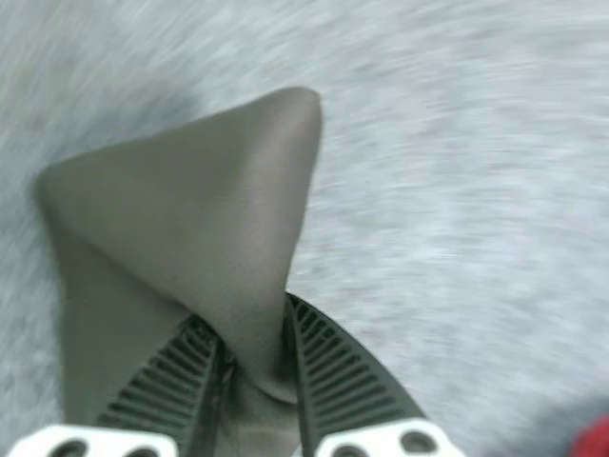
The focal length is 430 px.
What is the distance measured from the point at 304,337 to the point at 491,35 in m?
0.203

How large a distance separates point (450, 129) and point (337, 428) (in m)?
0.189

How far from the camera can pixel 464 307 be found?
225 millimetres

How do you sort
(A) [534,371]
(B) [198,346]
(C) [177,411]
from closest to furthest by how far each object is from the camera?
(C) [177,411]
(B) [198,346]
(A) [534,371]

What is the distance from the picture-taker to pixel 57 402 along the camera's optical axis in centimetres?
23.9

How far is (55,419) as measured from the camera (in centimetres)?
23.9

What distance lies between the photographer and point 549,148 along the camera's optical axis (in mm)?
229

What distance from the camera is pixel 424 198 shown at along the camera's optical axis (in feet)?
0.751

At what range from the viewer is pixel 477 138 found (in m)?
0.231

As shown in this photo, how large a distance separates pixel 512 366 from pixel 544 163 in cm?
10.7

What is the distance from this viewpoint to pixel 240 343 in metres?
0.116

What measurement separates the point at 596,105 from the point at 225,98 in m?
0.198

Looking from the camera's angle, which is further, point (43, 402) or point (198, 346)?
point (43, 402)

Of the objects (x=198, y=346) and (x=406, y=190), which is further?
(x=406, y=190)

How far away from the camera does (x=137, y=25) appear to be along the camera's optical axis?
0.254 meters

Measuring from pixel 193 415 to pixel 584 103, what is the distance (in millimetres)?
246

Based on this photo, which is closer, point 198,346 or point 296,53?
point 198,346

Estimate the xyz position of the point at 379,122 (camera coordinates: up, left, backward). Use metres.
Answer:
(0.054, -0.044, -0.232)

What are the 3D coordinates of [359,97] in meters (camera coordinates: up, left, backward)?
(0.068, -0.033, -0.233)

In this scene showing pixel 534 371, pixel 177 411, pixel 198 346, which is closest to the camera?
pixel 177 411

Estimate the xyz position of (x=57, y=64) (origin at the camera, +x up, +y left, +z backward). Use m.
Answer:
(0.096, 0.144, -0.260)

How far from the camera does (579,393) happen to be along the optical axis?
0.222 m

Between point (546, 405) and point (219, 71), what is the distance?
9.75 inches
